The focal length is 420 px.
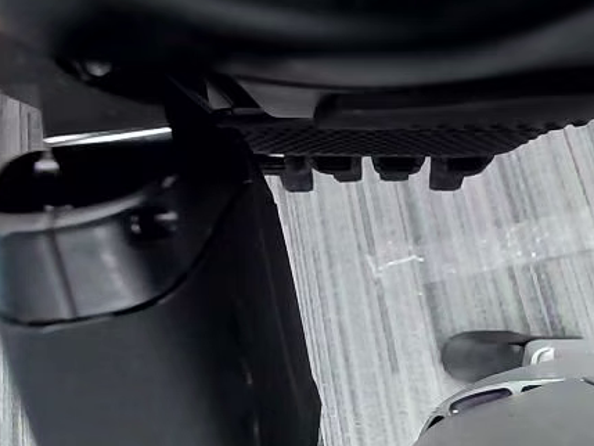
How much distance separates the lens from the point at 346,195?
599 millimetres

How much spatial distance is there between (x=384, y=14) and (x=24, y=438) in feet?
2.656

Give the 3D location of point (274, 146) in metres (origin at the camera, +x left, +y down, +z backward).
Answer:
(0.004, -0.013, -0.075)

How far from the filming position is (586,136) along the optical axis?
1.753 feet

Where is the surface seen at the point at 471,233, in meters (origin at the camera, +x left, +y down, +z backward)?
(-0.234, 0.014, -0.543)

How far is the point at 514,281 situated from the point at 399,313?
15.2cm

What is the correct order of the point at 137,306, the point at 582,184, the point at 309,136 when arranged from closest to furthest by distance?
the point at 137,306 < the point at 309,136 < the point at 582,184

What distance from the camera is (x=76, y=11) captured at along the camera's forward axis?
0.151ft

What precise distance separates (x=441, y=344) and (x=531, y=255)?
0.163 meters

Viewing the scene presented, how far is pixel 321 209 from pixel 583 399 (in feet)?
1.716

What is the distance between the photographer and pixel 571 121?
6.1 cm

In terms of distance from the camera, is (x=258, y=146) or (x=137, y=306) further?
(x=258, y=146)

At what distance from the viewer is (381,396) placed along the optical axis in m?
0.526

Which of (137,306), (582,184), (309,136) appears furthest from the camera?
(582,184)

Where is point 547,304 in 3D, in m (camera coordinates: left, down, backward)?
(-0.315, 0.102, -0.498)

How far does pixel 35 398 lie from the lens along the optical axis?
1.73 inches

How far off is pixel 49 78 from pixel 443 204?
0.559m

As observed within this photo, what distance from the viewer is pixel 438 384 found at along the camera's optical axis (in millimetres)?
509

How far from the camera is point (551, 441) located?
0.075m

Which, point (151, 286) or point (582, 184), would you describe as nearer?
point (151, 286)

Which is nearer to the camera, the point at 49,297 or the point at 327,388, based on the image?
the point at 49,297

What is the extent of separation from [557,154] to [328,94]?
0.596 metres

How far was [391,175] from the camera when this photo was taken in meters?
0.105
